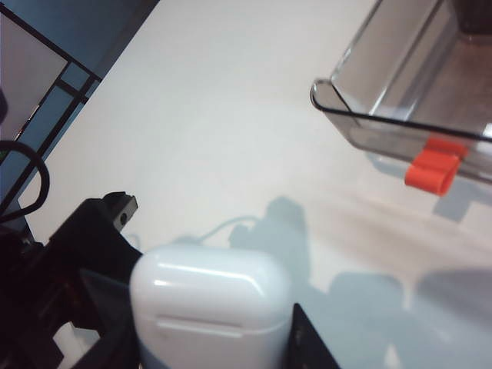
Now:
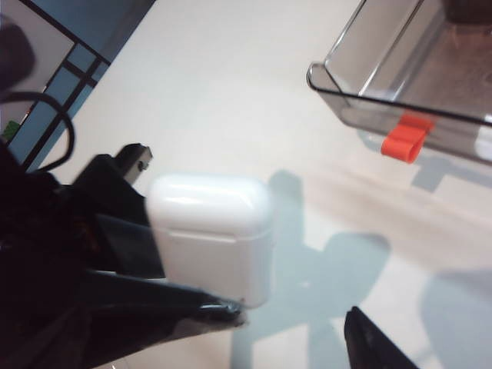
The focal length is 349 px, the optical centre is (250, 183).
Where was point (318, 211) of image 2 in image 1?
[325, 243]
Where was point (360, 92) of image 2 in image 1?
[371, 111]
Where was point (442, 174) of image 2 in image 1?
[468, 202]
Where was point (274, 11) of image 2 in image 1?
[269, 25]
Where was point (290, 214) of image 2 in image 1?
[293, 245]
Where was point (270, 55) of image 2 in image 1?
[266, 71]
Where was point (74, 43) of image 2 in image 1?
[67, 62]
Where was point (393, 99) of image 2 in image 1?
[406, 117]
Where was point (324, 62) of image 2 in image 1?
[330, 78]
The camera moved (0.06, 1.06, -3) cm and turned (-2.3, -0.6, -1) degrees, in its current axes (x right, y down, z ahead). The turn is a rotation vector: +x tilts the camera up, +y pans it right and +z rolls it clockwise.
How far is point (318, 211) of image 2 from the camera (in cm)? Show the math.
Same point in image 1: (325, 243)
Lens distortion: small
Without the rotation = (325, 243) rotated by (2.3, 0.6, 1) degrees = (327, 230)
Disparity in y = 230 - 211 = 19 px
Pixels from centre = 230 - 183 = 47 px
Depth = (focal length · move down - pixels from centre · move ahead) / disparity = (349 · 1.06 - 47 · (-3)) / 19 = (369.94 - (-141)) / 19 = 510.94 / 19 = 26.9 cm
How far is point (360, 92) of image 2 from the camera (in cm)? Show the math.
Same point in image 1: (371, 111)
Lens distortion: small
Without the rotation = (371, 111) rotated by (2.3, 0.6, 1) degrees = (378, 98)
Disparity in x = 378 - 360 = 18 px
Pixels from centre = 378 - 250 = 128 px
Depth = (focal length · move right - pixels from centre · move ahead) / disparity = (349 · 0.06 - 128 · (-3)) / 18 = (20.94 - (-384)) / 18 = 404.94 / 18 = 22.5 cm
